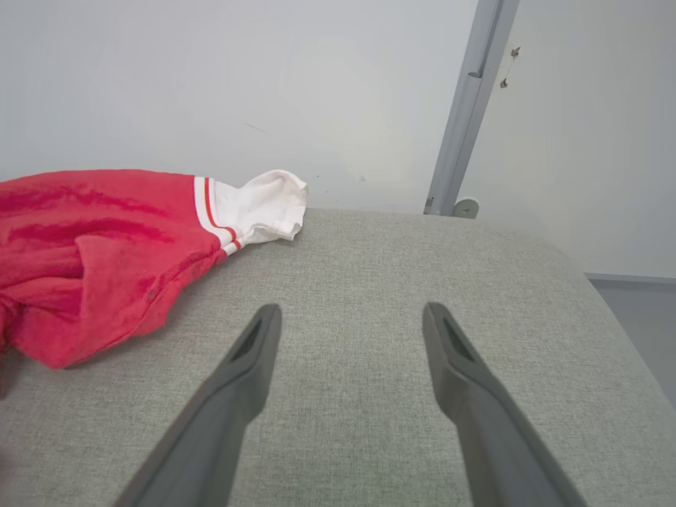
(1) Find the garment. Give the pixel, then the depth in centimetres. If something is missing from the image, reply 'can't see it'.
Solution: (x=34, y=246), 24.2 centimetres
(2) Say how far the surface at (x=60, y=77) is from the surface at (x=619, y=85).
Solution: approximately 74.0 centimetres
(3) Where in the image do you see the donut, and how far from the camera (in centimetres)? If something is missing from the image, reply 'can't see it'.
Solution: can't see it
(4) depth of the surface at (x=675, y=257)
Solution: approximately 70.7 centimetres
